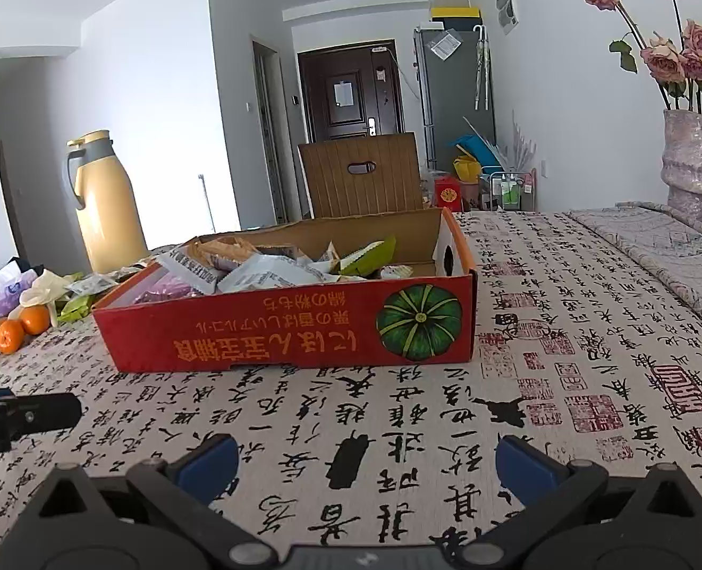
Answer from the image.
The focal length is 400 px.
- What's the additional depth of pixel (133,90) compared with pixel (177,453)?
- About 2.34 m
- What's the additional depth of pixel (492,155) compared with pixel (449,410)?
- About 2.23 m
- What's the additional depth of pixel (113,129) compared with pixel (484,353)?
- About 2.41 m
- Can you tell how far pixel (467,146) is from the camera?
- About 2.62 m
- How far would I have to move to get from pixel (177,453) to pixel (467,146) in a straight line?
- About 2.80 m
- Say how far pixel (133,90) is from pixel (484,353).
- About 3.38 m
